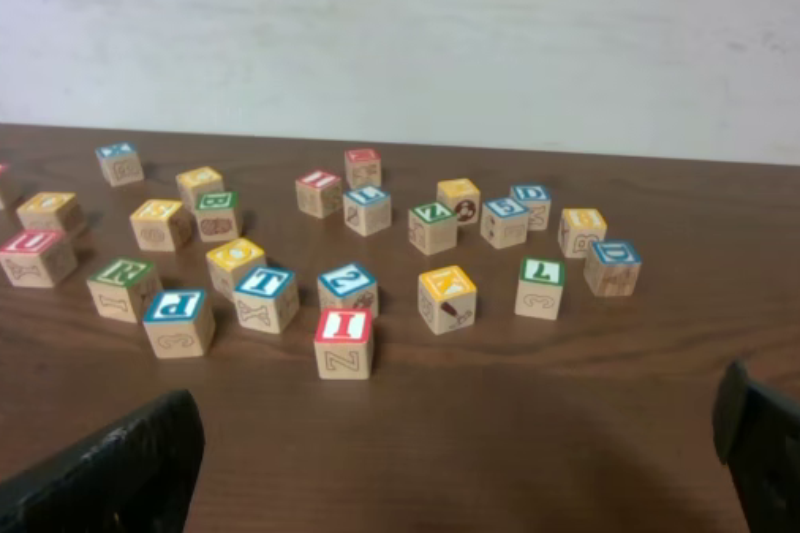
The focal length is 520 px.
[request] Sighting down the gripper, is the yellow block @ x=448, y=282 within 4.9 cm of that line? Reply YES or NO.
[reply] NO
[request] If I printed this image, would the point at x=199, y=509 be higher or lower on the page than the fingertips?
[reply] lower
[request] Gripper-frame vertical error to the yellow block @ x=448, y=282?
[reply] 9.0 cm down
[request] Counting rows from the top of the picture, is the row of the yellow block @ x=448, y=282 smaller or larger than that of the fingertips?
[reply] smaller
